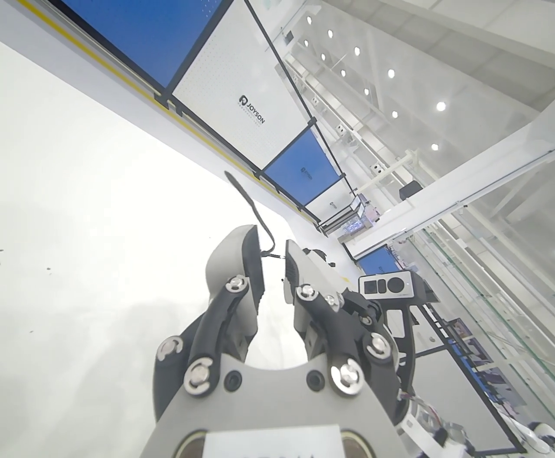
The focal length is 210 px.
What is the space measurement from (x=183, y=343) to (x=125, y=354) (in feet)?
0.49

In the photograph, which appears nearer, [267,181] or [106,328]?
[106,328]

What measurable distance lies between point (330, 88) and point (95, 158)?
6075mm

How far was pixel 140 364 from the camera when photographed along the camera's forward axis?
6.87 inches

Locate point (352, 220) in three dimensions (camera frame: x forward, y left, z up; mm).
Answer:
(3894, -1550, 408)

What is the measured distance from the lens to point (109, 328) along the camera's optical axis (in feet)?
0.56

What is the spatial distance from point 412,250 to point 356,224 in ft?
4.55

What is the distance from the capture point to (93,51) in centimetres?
132.6

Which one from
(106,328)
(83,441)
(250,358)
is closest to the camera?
(83,441)

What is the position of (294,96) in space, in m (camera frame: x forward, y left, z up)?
(2.092, -0.211, 1.565)

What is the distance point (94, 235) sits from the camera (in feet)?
0.66

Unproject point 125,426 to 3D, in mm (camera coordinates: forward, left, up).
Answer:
(143, 115, -141)

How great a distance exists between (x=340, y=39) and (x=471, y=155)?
363.6cm

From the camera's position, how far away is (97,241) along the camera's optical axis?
203 millimetres

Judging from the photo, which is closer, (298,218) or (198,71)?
(198,71)

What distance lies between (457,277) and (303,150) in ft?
13.14

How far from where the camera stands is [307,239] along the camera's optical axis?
2.90m

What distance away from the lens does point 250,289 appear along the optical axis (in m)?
0.09

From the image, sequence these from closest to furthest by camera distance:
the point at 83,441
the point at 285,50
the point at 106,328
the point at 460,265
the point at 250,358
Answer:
the point at 83,441 → the point at 106,328 → the point at 250,358 → the point at 460,265 → the point at 285,50

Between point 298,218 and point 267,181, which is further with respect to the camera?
point 298,218

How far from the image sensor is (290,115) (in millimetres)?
2191

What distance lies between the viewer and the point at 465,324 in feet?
11.96

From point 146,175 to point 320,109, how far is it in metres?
5.66
